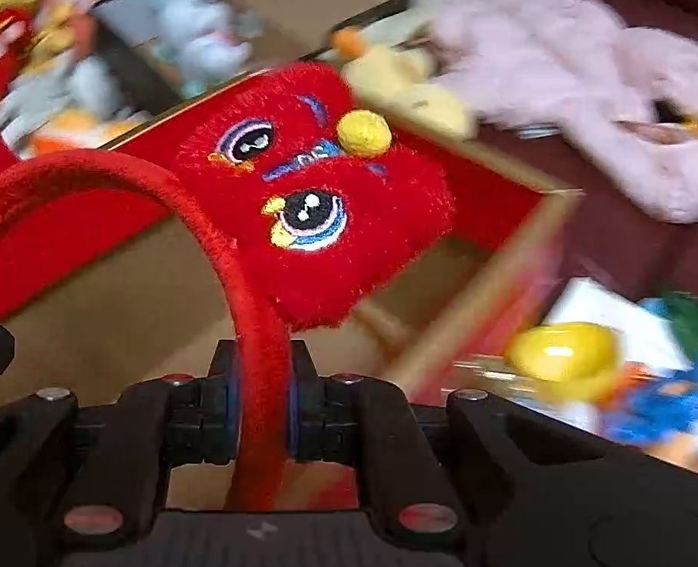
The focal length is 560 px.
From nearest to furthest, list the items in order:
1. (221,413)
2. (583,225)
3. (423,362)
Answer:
(221,413) < (423,362) < (583,225)

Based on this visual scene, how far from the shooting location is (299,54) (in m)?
0.824

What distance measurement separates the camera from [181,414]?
9.4 cm

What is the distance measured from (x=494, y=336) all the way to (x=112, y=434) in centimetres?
28.0

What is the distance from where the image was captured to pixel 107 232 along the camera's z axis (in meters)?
0.395

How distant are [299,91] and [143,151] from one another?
0.305 m

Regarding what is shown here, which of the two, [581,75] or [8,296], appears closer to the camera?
[8,296]

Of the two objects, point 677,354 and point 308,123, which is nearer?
point 308,123

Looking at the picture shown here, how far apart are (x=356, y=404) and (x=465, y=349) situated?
7.77 inches

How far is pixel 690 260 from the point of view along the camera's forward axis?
2.204 feet

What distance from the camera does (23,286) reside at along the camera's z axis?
0.362 meters

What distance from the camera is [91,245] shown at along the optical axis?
390 mm

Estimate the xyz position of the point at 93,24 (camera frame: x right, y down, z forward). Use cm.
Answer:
(-41.1, -42.1, 79.5)

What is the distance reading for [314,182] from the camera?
118mm

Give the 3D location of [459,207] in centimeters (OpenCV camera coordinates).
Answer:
(7.7, -5.1, 39.0)

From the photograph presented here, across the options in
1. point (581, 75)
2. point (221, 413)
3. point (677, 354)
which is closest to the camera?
point (221, 413)

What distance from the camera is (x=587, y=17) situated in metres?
0.859

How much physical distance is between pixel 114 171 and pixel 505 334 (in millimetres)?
283

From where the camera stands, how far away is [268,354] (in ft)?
0.367

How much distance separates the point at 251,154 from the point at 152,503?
0.080 m

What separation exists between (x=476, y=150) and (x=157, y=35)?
2.368ft

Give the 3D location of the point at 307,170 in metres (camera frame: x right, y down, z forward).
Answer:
(-0.009, -0.024, 0.119)

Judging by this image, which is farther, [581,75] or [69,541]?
[581,75]
